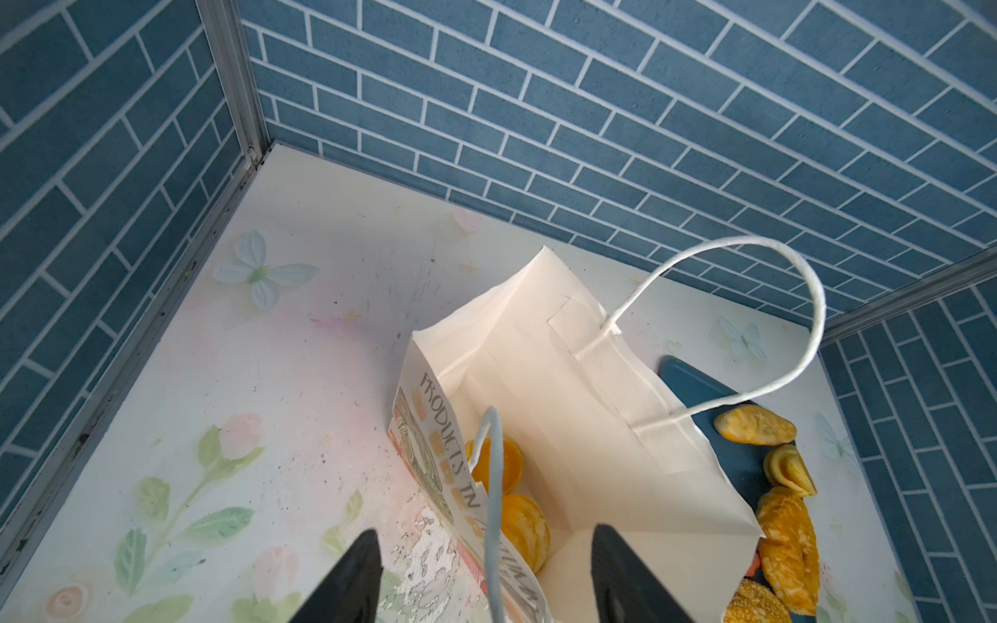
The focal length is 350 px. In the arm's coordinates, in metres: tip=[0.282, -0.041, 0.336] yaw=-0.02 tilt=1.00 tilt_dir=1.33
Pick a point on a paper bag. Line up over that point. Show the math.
Paper bag: pixel (524, 353)
Spot straight below the gripper: (381, 544)
Error right in the picture ≈ 0.084 m
Error up in the picture ≈ 0.130 m
Picture right, in the arm's axes = (cos(yaw), sin(yaw)) = (cos(-0.02), sin(-0.02)) = (1.000, -0.020)
Picture up, in the arm's axes = (-sin(yaw), cos(yaw)) = (0.020, 1.000)
Move = error right · picture right + error up · picture up = 0.084 · (1.000, -0.020) + 0.130 · (0.020, 1.000) = (0.087, 0.128) m
Goal = tip + move = (0.282, -0.041) + (0.087, 0.128) = (0.369, 0.087) m
Distance to move = √(0.087² + 0.128²) = 0.155 m
Lined up to begin with (within 0.02 m)? 0.155 ≥ 0.02, so no
